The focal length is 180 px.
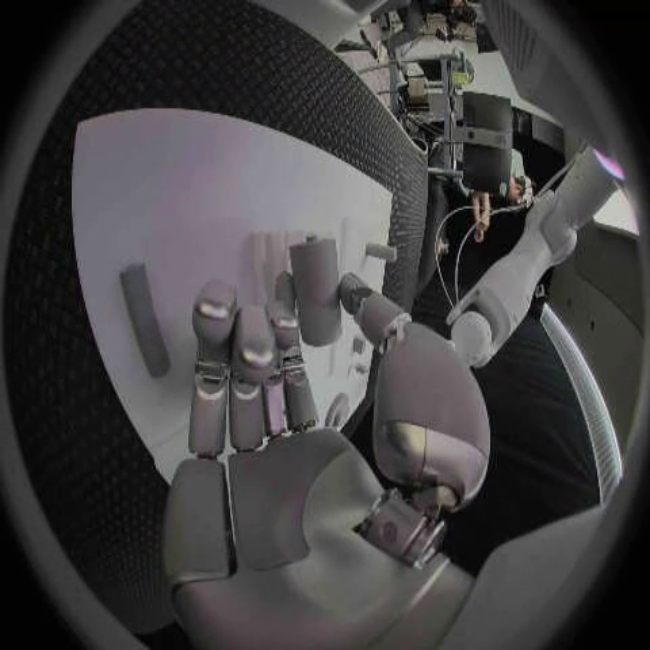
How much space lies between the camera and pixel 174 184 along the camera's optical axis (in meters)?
0.070

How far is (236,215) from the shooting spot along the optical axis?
10.5 centimetres

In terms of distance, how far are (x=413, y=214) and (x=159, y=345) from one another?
0.538m

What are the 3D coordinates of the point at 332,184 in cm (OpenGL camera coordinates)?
(1.3, 11.2, -16.3)

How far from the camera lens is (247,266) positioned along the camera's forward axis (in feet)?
0.398

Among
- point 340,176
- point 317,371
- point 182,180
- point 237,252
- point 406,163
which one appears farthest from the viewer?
point 406,163

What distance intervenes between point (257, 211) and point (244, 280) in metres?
0.041

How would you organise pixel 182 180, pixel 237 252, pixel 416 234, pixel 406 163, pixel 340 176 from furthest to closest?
pixel 416 234, pixel 406 163, pixel 340 176, pixel 237 252, pixel 182 180

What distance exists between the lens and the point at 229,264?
111mm

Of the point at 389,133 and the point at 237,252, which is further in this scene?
the point at 389,133

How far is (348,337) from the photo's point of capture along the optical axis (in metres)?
0.267

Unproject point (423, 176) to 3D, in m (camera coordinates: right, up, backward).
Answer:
(0.315, 0.359, -0.433)

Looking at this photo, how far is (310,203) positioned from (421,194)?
1.634 feet

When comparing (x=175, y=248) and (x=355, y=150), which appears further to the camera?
(x=355, y=150)

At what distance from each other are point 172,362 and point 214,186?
9.3 centimetres

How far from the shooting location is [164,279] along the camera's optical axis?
8.1 centimetres

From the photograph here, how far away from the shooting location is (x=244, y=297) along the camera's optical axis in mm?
126

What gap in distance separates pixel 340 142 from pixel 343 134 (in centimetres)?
1.1

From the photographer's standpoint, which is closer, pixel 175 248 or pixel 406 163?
pixel 175 248

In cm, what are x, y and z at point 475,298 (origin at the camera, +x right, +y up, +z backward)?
(31.5, 4.0, -28.5)

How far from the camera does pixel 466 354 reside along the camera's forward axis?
265 mm

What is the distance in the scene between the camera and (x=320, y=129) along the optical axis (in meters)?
0.136

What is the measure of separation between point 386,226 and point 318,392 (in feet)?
0.805
